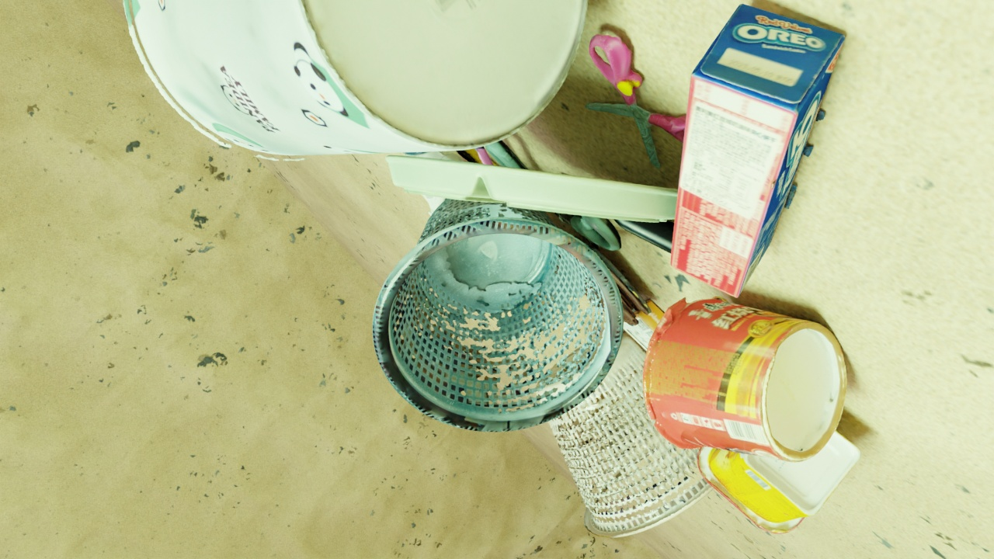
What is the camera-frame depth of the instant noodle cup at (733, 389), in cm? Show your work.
Edge pixels: (643, 379), (847, 379)
Actual size across the line of sight ≈ 16.8 cm
Size in the image = 847 - 643 = 204 px
Focal length ≈ 710 px
Distance = focal length × actual size / size in the image = 710 × 16.8 / 204 = 58.5 cm
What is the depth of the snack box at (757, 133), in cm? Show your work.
Edge pixels: (781, 16), (698, 279)
Actual size across the line of sight ≈ 16.5 cm
Size in the image = √((781 - 698)² + (279 - 16)²) = 276 px
Distance = focal length × actual size / size in the image = 710 × 16.5 / 276 = 42.4 cm
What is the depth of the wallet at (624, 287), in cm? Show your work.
Edge pixels: (585, 242), (633, 324)
Actual size across the line of sight ≈ 10.7 cm
Size in the image = √((633 - 585)² + (324 - 242)²) = 95 px
Distance = focal length × actual size / size in the image = 710 × 10.7 / 95 = 80.0 cm
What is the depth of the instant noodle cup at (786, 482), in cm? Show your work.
Edge pixels: (700, 471), (860, 453)
Actual size across the line of sight ≈ 15.2 cm
Size in the image = √((860 - 700)² + (471 - 453)²) = 161 px
Distance = focal length × actual size / size in the image = 710 × 15.2 / 161 = 67.0 cm
